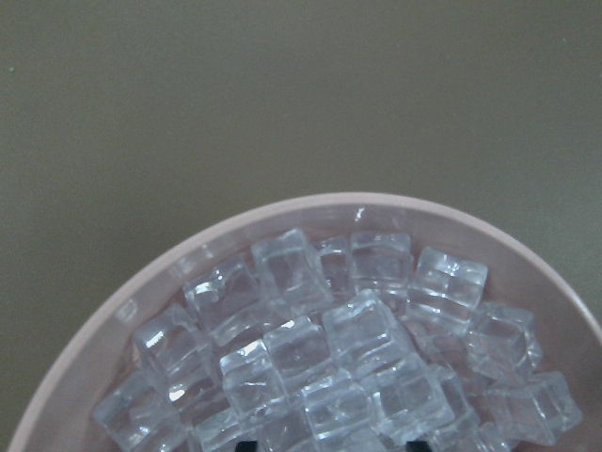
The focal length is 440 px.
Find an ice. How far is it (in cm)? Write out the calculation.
Location: (533, 411)
Edge pixels: (496, 421), (573, 402)
Size in the image = √((573 − 496)² + (421 − 402)²) = 79 px
Real size ≈ 2.8 cm
Distance = focal length × real size / size in the image = 440 × 2.8 / 79 = 15.6 cm
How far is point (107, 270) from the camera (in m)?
0.204
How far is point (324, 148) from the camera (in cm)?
22.8
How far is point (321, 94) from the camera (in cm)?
23.0
